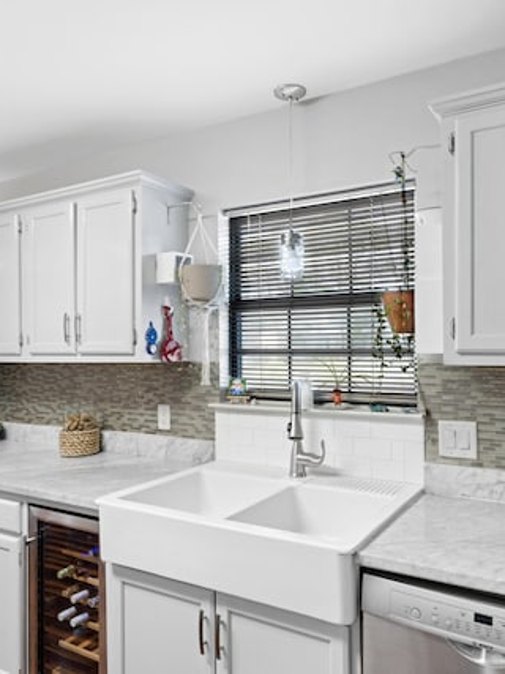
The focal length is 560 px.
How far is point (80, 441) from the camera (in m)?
2.77
